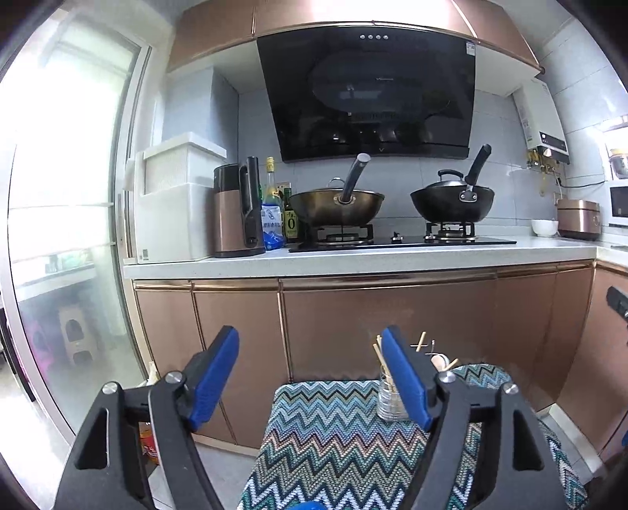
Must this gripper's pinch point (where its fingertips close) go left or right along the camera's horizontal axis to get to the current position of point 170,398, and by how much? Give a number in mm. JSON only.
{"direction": "left", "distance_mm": 49}

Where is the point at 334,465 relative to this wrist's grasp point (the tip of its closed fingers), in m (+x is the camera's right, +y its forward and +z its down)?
(0.043, 0.190, 0.327)

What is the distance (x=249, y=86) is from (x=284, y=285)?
1.096 metres

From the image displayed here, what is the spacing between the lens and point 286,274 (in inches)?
22.02

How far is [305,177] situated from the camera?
1081 millimetres

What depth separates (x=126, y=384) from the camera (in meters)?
0.752

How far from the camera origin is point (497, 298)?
1.645ft

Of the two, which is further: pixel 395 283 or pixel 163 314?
pixel 163 314

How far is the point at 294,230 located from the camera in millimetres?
1031

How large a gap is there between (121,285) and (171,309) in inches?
15.84

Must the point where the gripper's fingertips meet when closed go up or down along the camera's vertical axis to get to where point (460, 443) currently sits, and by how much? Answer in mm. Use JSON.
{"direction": "down", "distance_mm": 17}

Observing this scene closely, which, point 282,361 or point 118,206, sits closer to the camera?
point 282,361

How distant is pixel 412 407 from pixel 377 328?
20.07 inches

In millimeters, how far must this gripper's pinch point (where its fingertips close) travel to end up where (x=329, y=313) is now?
447

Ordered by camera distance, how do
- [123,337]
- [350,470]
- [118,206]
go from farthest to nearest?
[123,337], [118,206], [350,470]

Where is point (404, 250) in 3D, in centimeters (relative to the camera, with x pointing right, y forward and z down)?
(22.3, 54.5, -3.3)

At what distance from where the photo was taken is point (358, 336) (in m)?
0.569

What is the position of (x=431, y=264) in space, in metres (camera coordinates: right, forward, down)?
(0.277, 0.507, 0.001)

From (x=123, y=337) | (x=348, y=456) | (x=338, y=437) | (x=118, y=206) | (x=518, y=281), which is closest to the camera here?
(x=348, y=456)

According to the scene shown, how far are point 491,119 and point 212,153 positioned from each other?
1.415m

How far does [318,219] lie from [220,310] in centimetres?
41.0

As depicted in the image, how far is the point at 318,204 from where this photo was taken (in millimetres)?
713

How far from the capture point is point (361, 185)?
3.461 feet

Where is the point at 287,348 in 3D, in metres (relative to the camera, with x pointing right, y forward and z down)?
(-0.060, 0.600, 0.220)

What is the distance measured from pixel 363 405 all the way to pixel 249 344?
336mm

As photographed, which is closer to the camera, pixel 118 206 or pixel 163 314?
pixel 163 314

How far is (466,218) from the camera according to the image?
670mm
